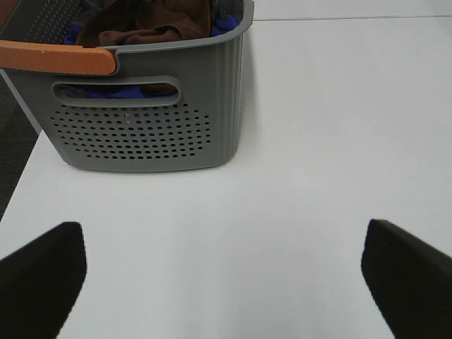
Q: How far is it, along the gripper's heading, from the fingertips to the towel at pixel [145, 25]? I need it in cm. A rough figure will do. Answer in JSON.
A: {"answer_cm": 39}
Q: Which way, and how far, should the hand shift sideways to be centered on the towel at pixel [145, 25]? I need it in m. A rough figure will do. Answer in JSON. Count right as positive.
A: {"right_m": -0.10}
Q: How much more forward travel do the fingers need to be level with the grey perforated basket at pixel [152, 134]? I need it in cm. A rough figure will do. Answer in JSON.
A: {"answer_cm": 27}
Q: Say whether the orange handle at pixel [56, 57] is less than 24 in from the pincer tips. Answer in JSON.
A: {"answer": true}
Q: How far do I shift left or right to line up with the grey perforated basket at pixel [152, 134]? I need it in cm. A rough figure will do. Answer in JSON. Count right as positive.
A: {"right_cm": -8}
